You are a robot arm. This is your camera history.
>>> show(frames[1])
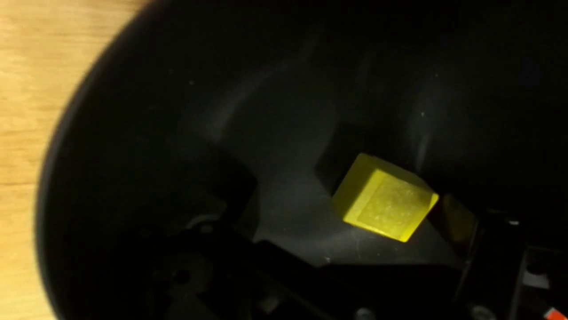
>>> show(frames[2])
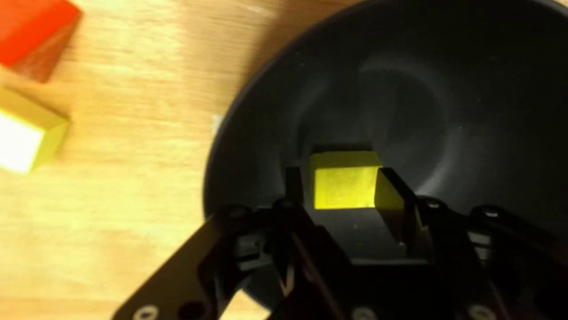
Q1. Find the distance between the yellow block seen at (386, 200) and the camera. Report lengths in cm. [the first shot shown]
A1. It's roughly 14.1cm from the lens.

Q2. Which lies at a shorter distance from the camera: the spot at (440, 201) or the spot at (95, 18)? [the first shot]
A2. The spot at (95, 18) is in front.

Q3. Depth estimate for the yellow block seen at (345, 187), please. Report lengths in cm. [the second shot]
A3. 17.5cm.

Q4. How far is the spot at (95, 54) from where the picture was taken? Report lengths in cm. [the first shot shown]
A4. 11.6cm from the camera.

